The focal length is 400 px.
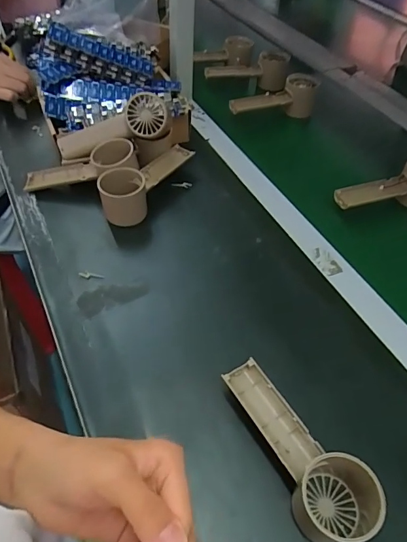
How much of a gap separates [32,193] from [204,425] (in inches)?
15.40

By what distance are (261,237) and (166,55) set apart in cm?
52.1

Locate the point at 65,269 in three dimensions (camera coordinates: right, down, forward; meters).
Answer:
(-0.162, -0.002, 0.472)

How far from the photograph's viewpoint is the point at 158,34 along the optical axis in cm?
83.8

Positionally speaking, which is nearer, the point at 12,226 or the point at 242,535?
the point at 242,535

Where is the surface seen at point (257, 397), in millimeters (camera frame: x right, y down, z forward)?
(48, 113, 354)

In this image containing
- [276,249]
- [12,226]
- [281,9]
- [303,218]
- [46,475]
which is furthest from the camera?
[281,9]

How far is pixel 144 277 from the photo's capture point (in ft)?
1.53

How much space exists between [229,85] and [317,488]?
0.72 m

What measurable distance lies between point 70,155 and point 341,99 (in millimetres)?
463

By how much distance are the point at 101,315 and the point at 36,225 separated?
0.566 ft

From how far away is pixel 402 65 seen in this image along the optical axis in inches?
36.15

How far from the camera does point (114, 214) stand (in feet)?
1.75

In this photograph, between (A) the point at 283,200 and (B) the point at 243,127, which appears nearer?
(A) the point at 283,200

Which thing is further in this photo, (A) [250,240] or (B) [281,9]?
(B) [281,9]

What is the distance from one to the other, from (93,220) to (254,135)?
1.281 feet

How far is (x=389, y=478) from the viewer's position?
0.33 metres

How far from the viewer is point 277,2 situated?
131.5 centimetres

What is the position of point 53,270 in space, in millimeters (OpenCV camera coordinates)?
(-176, -1, 472)

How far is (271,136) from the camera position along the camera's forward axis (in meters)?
0.77

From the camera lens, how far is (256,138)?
0.78 metres

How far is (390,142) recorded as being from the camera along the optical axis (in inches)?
27.93

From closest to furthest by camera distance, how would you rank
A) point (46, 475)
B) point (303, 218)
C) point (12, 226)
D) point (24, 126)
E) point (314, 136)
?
point (46, 475) → point (303, 218) → point (24, 126) → point (314, 136) → point (12, 226)
